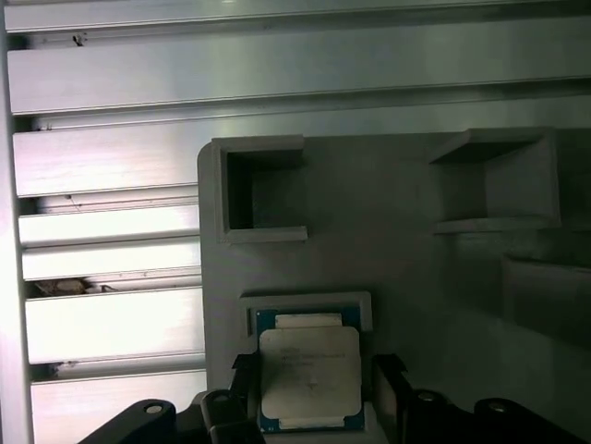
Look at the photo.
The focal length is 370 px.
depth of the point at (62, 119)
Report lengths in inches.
The point at (62, 119) sits about 6.9in away.
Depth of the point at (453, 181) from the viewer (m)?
Approximately 0.171m.
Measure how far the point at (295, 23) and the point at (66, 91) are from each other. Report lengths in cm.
Close to 11.6cm.
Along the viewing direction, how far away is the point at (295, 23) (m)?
Around 0.178m.
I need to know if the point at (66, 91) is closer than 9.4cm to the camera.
Nope
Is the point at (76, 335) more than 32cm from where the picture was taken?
Nope
